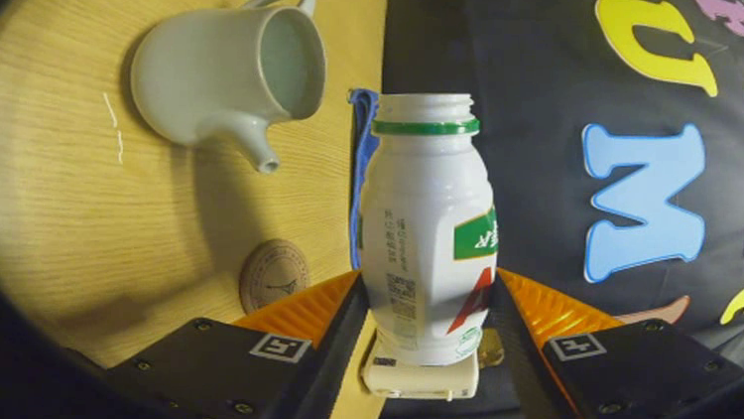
From the image, the width of the bottle at (427,206) is estimated at 0.051 metres.
